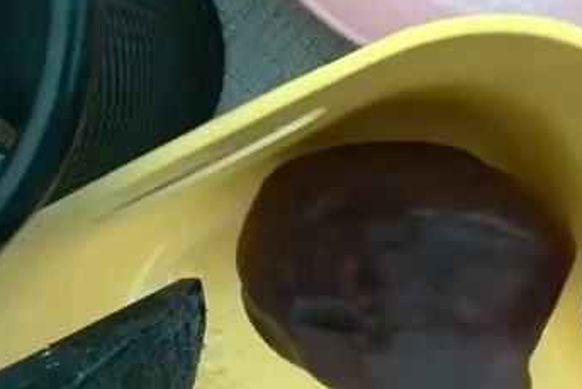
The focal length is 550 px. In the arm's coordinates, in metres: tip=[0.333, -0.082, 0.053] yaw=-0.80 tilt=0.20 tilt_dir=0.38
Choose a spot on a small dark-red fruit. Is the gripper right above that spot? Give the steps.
Small dark-red fruit: pixel (406, 279)
Going straight down, the gripper lands at: (398, 306)
Offset right in the image ≈ 0.001 m
Offset up in the image ≈ 0.006 m
Image right, in the arm's axes = (cos(yaw), sin(yaw)) = (cos(-0.80), sin(-0.80)) = (0.697, -0.717)
Image up, in the arm's axes = (-sin(yaw), cos(yaw)) = (0.717, 0.697)
Move = offset right × image right + offset up × image up = 0.001 × (0.697, -0.717) + 0.006 × (0.717, 0.697) = (0.005, 0.003) m
Goal = tip + move = (0.333, -0.082) + (0.005, 0.003) = (0.338, -0.079) m
Distance to move = √(0.005² + 0.003²) = 0.006 m
Lined up (within 0.02 m)? 0.006 < 0.02, so yes
